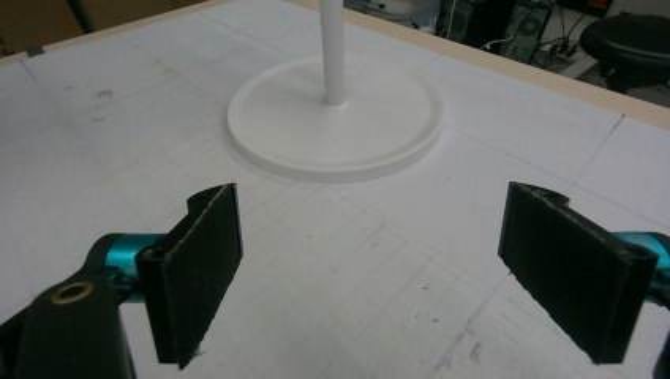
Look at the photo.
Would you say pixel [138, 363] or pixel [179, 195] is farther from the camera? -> pixel [179, 195]
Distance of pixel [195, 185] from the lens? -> 27.1 centimetres
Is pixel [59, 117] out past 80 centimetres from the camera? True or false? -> false
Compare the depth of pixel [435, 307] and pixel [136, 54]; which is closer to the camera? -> pixel [435, 307]
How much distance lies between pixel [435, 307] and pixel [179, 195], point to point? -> 20.0 centimetres
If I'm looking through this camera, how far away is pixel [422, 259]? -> 21.6 centimetres
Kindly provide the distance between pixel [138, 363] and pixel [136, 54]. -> 42.0 centimetres
